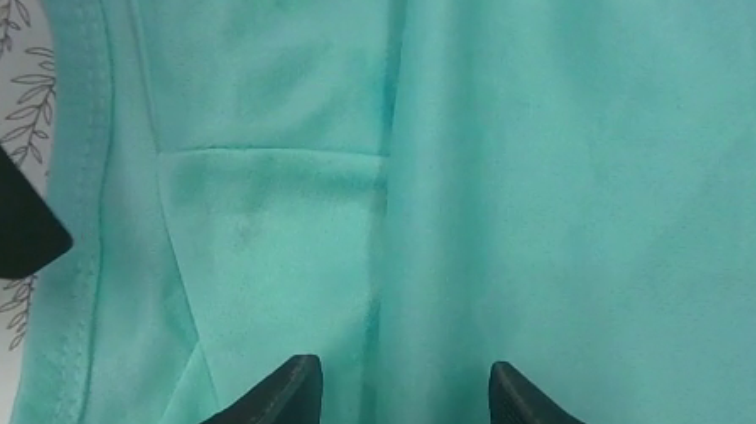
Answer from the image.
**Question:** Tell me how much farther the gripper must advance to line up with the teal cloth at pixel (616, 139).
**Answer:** 0.054 meters

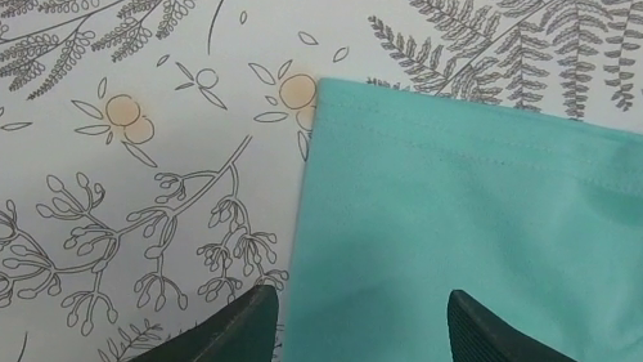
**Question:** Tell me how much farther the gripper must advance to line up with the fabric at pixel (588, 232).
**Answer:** 0.042 meters

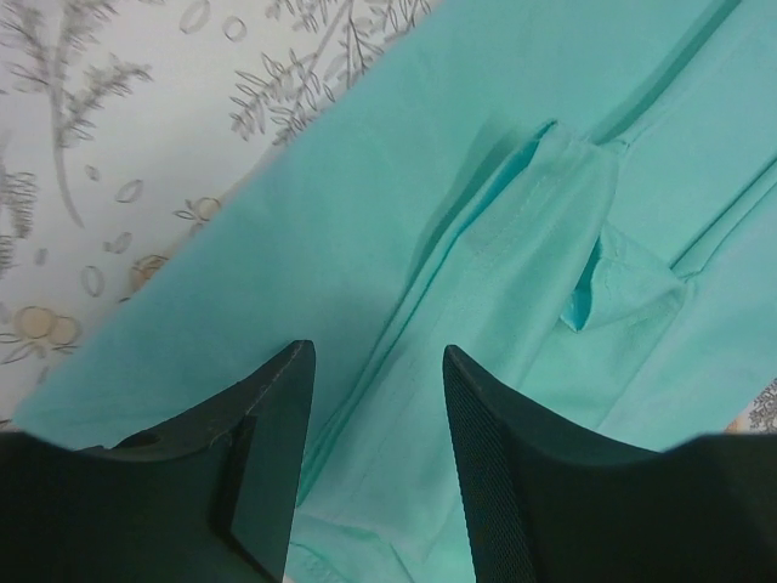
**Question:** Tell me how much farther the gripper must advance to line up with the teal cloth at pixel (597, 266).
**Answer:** 0.044 meters

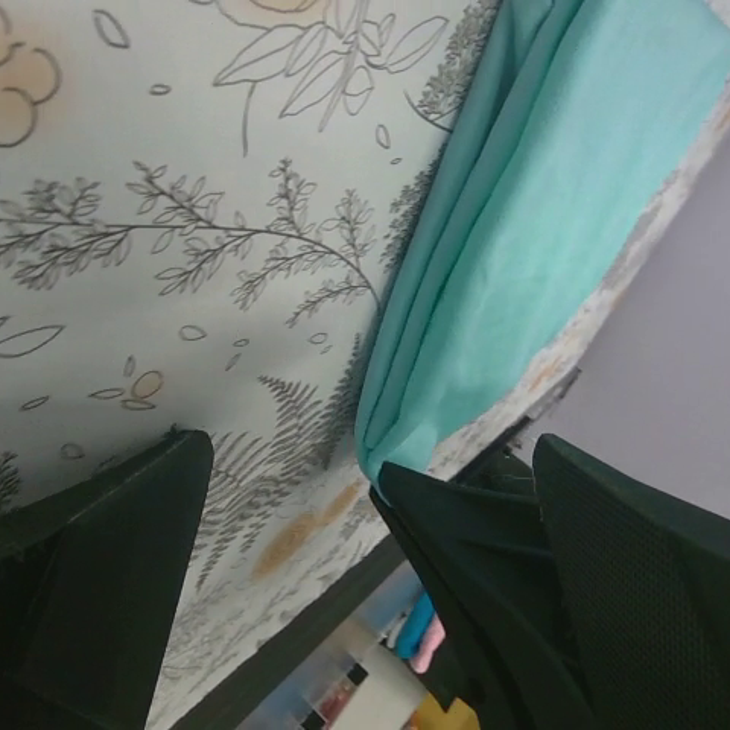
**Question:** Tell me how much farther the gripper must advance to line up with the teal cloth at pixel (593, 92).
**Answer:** 0.090 meters

